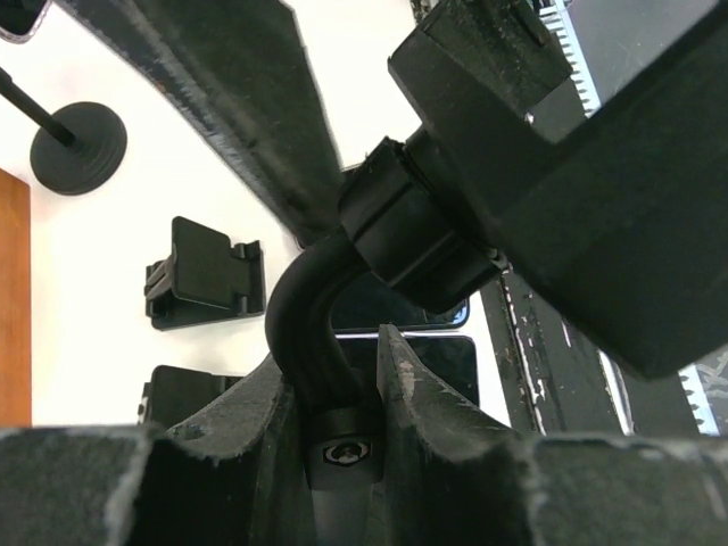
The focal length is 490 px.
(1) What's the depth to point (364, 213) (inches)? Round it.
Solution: 3
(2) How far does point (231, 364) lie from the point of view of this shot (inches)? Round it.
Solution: 18
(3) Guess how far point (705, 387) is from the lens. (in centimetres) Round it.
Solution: 38
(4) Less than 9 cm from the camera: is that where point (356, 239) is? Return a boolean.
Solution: true
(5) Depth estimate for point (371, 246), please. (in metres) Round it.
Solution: 0.07
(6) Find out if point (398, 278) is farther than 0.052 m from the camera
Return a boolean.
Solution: true
